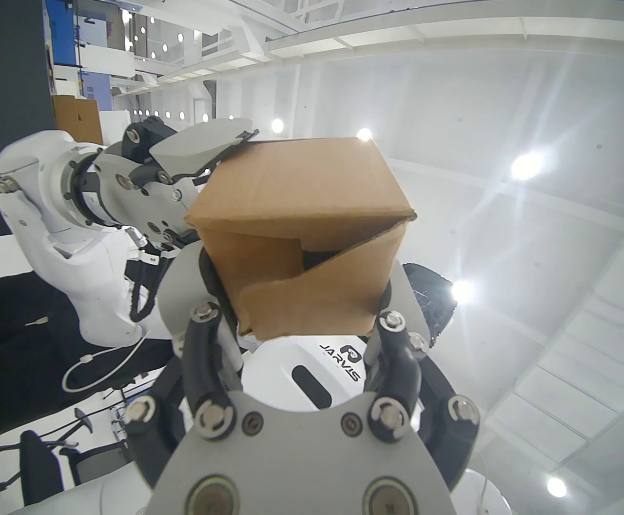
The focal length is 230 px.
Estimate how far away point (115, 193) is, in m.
0.163
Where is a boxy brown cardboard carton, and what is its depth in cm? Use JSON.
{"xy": [280, 201], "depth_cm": 8.6}
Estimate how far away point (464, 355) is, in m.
3.965
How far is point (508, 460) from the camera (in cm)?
338.4
